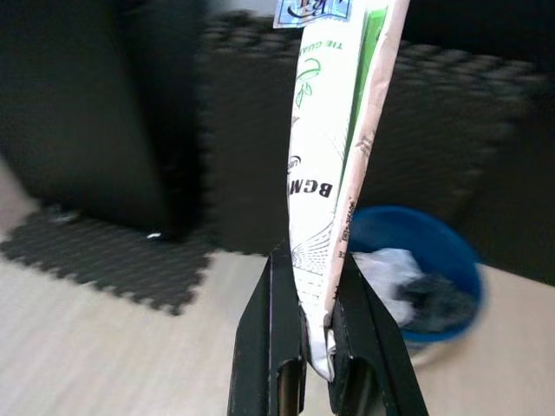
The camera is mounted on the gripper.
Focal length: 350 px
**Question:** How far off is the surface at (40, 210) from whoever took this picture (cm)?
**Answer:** 101.6 centimetres

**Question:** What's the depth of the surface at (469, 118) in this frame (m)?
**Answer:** 0.617 metres

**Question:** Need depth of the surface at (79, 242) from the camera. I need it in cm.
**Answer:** 96.2 centimetres

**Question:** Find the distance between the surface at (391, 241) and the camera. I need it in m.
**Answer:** 0.861 metres

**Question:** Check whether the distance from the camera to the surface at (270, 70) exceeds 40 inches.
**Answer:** no

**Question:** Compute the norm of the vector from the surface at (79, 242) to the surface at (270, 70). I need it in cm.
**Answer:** 71.5 centimetres

